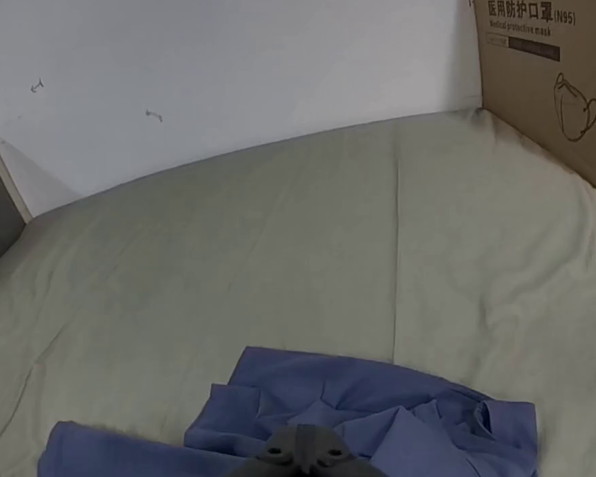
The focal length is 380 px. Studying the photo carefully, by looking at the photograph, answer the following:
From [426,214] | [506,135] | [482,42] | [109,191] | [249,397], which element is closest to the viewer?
[249,397]

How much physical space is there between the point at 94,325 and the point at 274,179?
462mm

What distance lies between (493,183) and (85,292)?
72.3cm

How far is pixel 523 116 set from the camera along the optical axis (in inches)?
30.51

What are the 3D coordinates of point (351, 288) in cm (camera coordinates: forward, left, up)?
(45.7, -6.4, -6.0)

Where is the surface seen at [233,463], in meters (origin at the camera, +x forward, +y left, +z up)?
(0.284, 0.056, -0.187)

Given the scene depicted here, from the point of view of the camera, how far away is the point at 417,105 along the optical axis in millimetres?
1023

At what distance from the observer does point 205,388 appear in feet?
1.221

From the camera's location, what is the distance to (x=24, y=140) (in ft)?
3.325

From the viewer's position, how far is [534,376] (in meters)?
0.293

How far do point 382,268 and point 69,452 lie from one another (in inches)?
16.72

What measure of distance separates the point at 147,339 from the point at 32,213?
1027 mm

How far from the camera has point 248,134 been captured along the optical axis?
3.469ft

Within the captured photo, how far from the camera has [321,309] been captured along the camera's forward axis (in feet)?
1.435

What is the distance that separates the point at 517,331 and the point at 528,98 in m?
0.638

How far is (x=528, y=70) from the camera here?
2.279 feet

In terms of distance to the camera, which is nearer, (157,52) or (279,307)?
(279,307)

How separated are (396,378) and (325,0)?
920mm

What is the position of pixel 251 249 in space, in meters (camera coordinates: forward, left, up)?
(0.584, 0.070, -0.016)

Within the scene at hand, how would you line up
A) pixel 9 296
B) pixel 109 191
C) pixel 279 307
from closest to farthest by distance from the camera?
pixel 279 307 → pixel 9 296 → pixel 109 191

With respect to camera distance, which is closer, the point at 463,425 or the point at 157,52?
the point at 463,425

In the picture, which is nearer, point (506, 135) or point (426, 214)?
point (426, 214)

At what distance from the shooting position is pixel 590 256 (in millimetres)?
401
